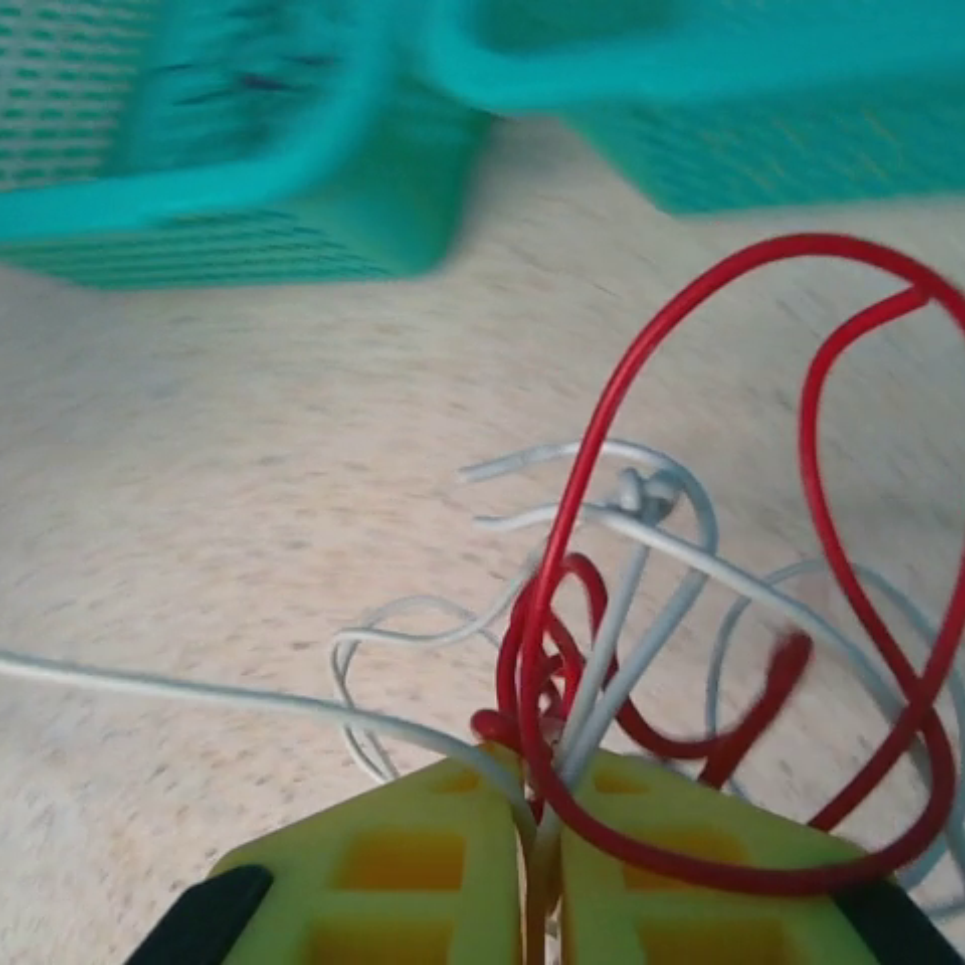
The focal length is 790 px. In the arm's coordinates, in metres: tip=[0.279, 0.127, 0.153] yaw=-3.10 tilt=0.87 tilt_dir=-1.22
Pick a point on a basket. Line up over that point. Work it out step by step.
Basket: pixel (91, 141)
Going straight down, the gripper lands at: (714, 780)
Error right in the picture ≈ -0.260 m
Error up in the picture ≈ 0.287 m
Picture right, in the arm's axes = (cos(yaw), sin(yaw)) = (cos(-3.10), sin(-3.10)) = (-0.999, -0.042)
Picture up, in the arm's axes = (-sin(yaw), cos(yaw)) = (0.042, -0.999)
Move = error right × picture right + error up × picture up = -0.260 × (-0.999, -0.042) + 0.287 × (0.042, -0.999) = (0.272, -0.276) m
Target = tip + move = (0.279, 0.127) + (0.272, -0.276) = (0.551, -0.149) m
Length of the move = √(0.272² + (-0.276)²) = 0.388 m
Lined up already (within 0.02 m)? 0.388 ≥ 0.02, so no
